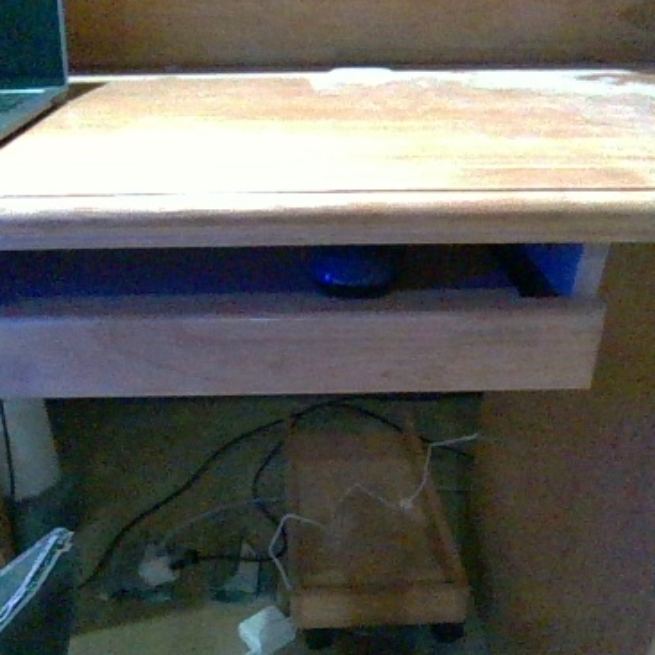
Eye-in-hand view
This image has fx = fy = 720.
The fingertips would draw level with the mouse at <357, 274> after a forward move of 10.5 inches.
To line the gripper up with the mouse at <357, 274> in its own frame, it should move 0.7 inches to the right and 2.2 inches down.
